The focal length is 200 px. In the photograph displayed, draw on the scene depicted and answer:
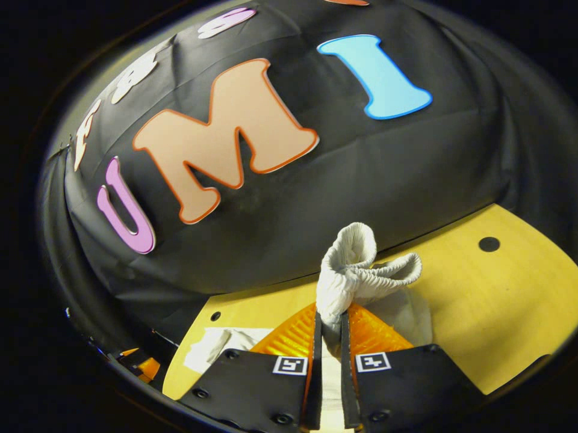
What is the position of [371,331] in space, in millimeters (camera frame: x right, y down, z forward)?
(37, 64, 72)

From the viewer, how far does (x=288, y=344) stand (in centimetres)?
6.9

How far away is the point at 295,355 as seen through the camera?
0.060 meters

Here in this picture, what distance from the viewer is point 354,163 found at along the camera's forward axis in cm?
27.7

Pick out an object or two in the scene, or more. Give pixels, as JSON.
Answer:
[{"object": "elastic waist", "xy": [363, 270]}]

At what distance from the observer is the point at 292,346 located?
6.8 centimetres

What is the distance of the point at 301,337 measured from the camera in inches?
2.93

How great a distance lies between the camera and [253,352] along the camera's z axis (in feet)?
0.185

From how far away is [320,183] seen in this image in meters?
0.304

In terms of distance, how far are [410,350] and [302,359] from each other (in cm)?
4.2

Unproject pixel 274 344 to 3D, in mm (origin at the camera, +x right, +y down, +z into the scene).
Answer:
(-10, 65, 70)

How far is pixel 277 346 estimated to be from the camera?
6.8 centimetres
